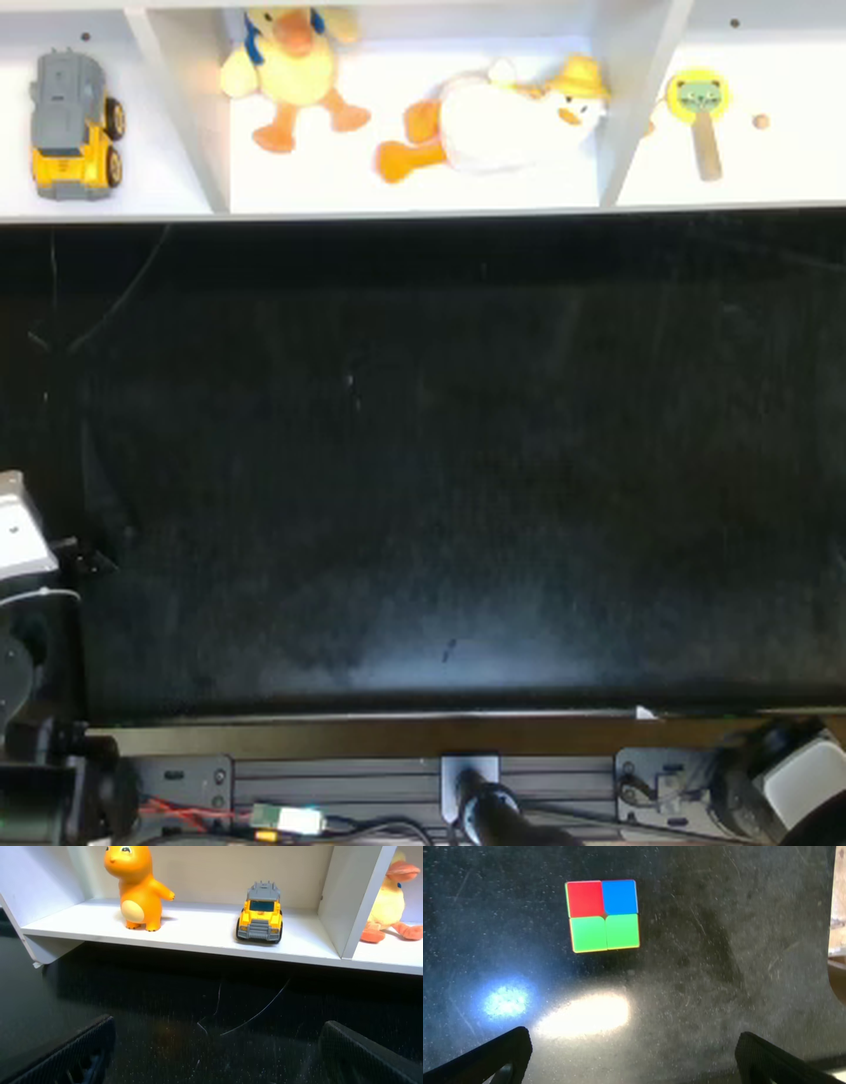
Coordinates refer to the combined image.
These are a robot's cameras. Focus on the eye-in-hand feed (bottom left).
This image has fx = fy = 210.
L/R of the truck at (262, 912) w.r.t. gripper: right
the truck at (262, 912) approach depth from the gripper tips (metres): 0.221
